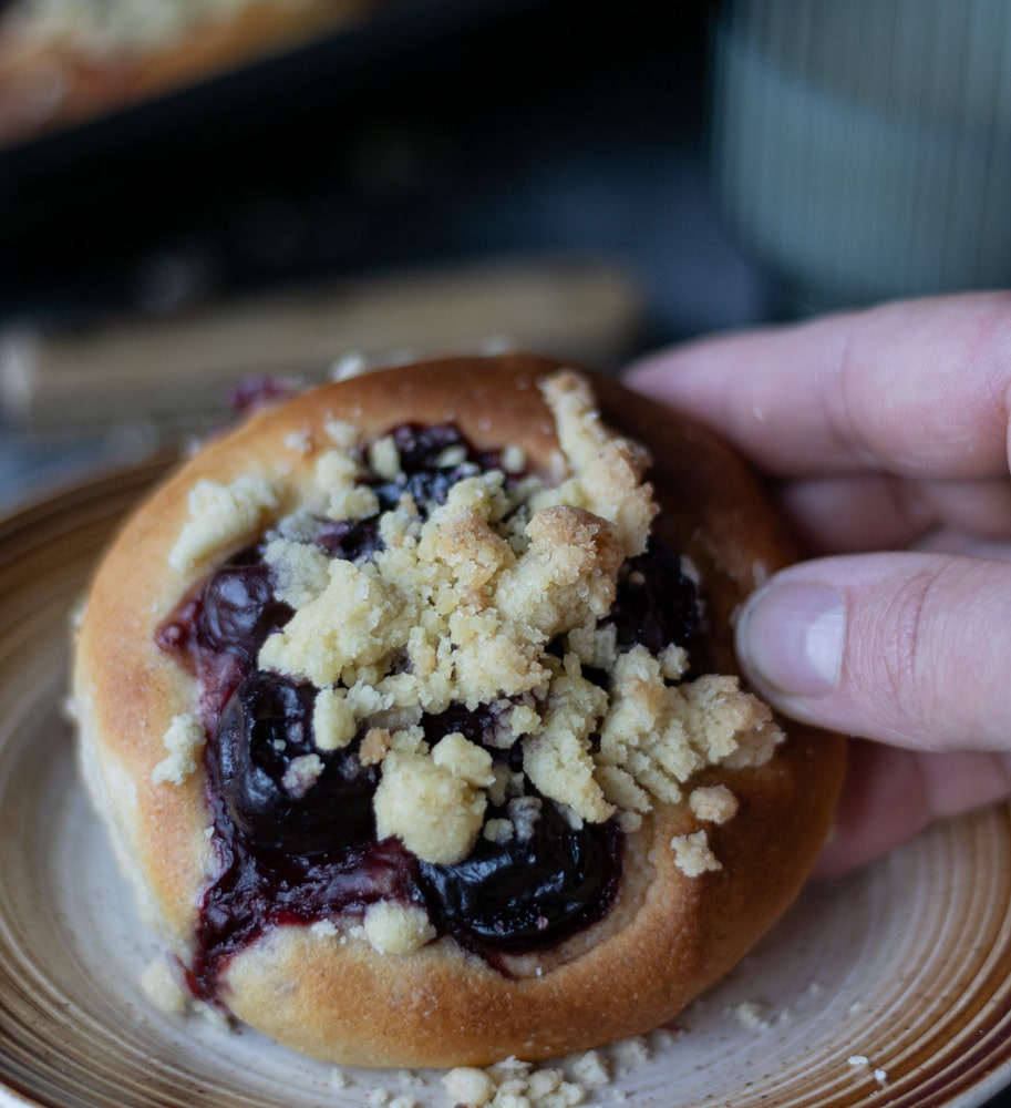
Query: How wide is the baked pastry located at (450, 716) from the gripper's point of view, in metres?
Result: 0.09 m
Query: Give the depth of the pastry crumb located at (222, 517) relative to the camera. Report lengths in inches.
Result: 10 in
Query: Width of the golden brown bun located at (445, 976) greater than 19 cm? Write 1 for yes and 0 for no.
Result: 0
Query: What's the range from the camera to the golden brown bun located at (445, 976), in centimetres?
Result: 24 cm
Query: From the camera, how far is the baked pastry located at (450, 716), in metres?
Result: 0.24 m
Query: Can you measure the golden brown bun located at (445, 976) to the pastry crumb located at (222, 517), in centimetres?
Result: 6 cm
